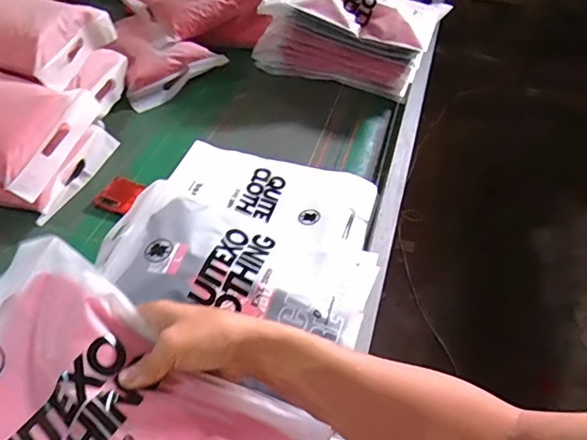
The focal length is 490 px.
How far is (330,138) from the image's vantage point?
1.007 metres

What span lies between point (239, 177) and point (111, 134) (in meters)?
0.282

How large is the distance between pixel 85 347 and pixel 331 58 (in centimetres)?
88.5

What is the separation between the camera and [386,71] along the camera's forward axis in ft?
3.593

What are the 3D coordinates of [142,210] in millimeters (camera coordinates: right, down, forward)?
(-210, -13, 662)

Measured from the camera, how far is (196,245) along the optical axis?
614 millimetres

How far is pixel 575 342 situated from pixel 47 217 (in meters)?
1.665

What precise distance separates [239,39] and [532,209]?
136.1cm

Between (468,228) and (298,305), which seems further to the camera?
(468,228)

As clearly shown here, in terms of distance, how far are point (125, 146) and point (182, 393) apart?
68.9cm

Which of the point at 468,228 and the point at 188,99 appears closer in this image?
the point at 188,99

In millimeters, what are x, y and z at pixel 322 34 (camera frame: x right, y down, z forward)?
(57, -397, 1082)

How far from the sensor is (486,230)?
2066 millimetres

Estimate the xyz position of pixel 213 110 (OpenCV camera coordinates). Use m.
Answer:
(-0.180, -0.243, 1.091)

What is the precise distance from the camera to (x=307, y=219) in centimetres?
84.8

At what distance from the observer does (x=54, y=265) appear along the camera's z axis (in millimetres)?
433

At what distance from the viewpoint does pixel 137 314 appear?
41.2cm

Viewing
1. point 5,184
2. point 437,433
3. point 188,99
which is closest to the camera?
point 437,433

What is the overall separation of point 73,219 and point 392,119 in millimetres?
697

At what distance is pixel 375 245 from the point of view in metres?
0.842

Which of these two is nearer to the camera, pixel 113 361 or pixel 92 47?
pixel 113 361

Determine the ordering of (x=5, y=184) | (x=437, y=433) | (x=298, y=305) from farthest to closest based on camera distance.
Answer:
(x=5, y=184), (x=298, y=305), (x=437, y=433)

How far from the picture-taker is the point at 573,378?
5.445ft
